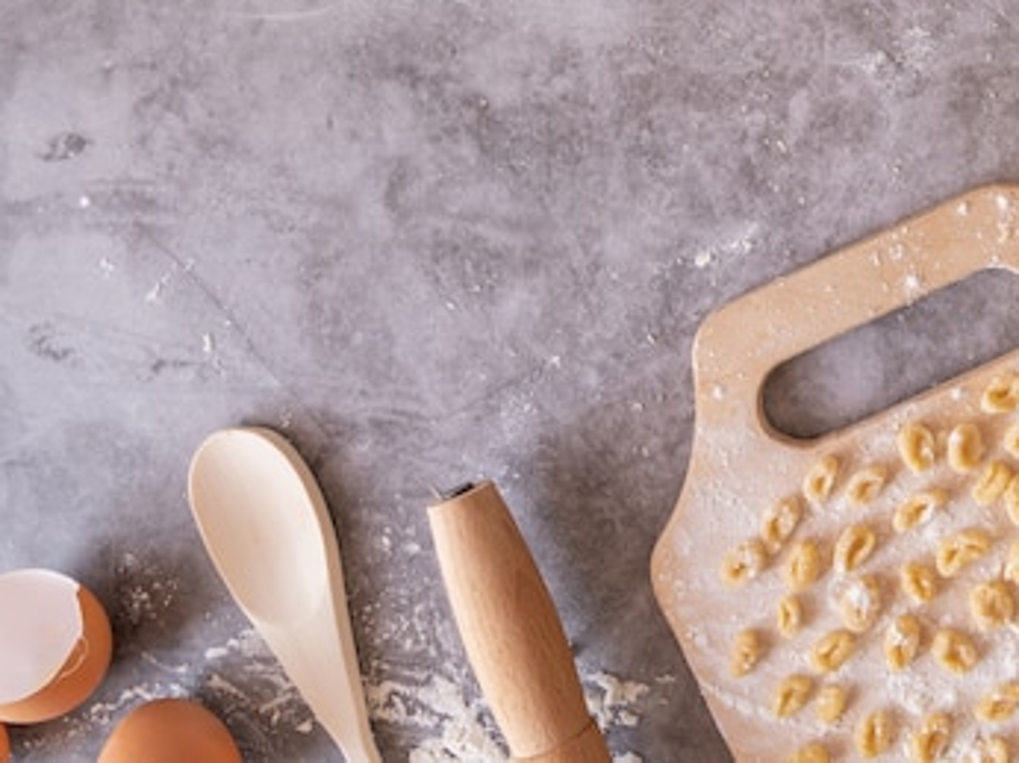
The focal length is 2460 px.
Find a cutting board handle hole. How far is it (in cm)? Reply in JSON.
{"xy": [899, 354], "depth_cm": 74.5}
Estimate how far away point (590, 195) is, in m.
0.748
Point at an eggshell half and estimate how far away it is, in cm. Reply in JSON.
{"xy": [33, 646], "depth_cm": 74.0}
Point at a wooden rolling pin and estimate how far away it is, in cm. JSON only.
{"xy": [513, 628], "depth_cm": 71.3}
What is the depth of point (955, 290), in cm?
74.4
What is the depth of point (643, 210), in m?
0.747
